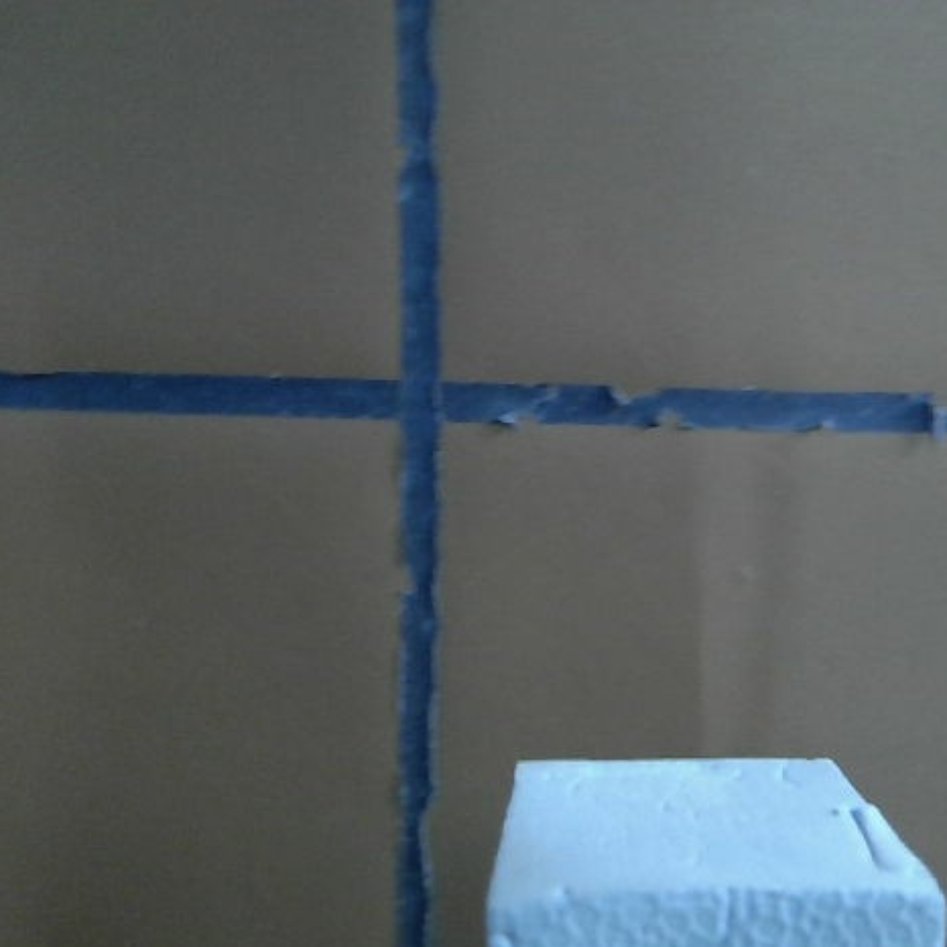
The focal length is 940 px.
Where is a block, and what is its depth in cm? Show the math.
Position in the image: (673, 864)
Edges: (494, 867), (923, 867)
Apparent size = 923 - 494 = 429 px
Real size ≈ 6.3 cm
Distance from the camera = focal length · real size / apparent size = 940 · 6.3 / 429 = 13.8 cm
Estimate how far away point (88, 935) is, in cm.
23.3
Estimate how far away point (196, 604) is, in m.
0.231
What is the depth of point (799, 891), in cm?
13.2
